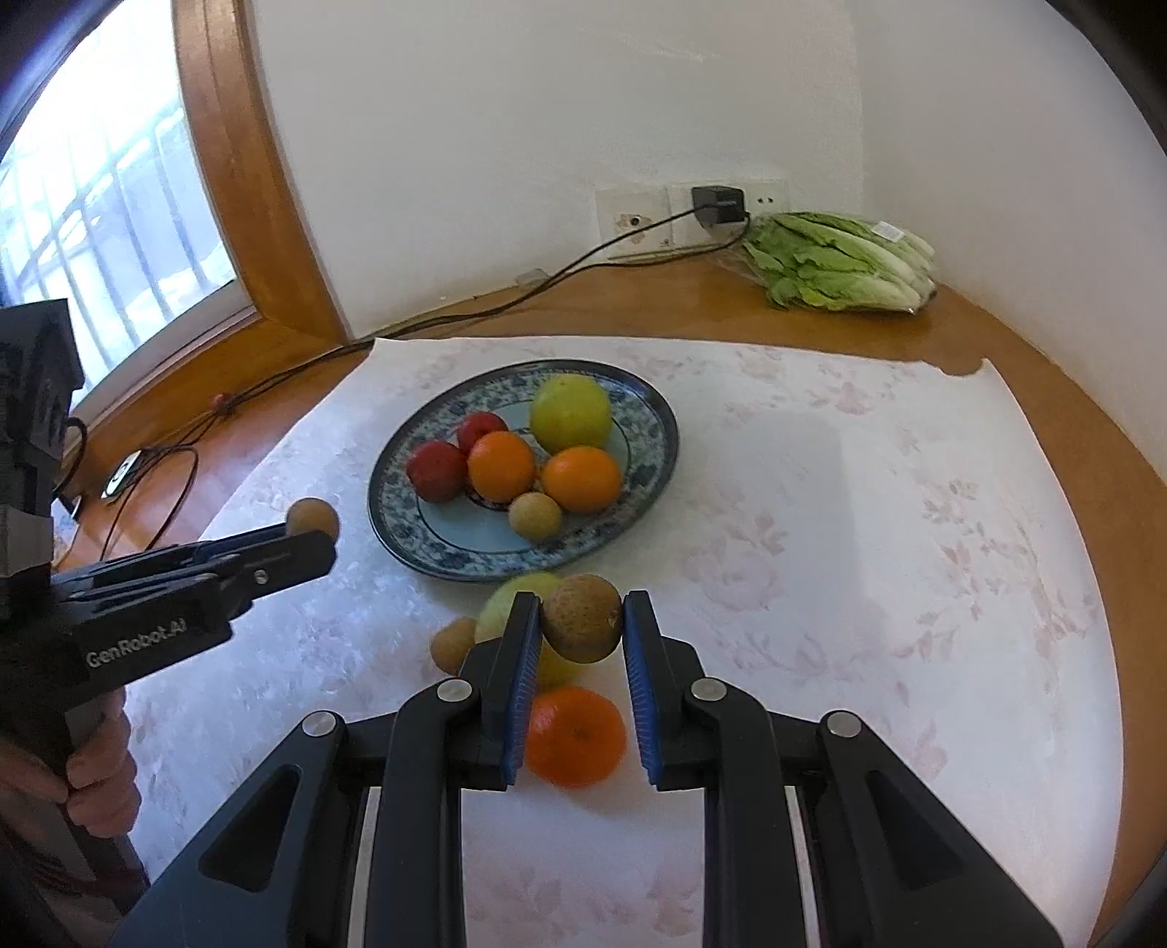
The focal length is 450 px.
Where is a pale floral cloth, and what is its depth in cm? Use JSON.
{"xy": [861, 534], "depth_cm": 18.8}
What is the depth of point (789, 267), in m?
0.368
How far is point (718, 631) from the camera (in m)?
0.173
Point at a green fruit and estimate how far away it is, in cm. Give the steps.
Location: (569, 409)
Edges: (530, 418), (609, 405)
Size in pixels = √((609 - 530)² + (418 - 405)²) = 80 px
True size ≈ 4.2 cm
Depth = focal length × true size / size in pixels = 450 × 4.2 / 80 = 23.6 cm
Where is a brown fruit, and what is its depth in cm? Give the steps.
Location: (581, 613)
Edges: (581, 575), (581, 663)
Size in pixels = 663 - 575 = 88 px
True size ≈ 2.3 cm
Depth = focal length × true size / size in pixels = 450 × 2.3 / 88 = 11.8 cm
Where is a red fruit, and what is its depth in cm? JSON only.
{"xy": [435, 469], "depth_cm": 22.5}
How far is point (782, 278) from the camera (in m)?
0.373
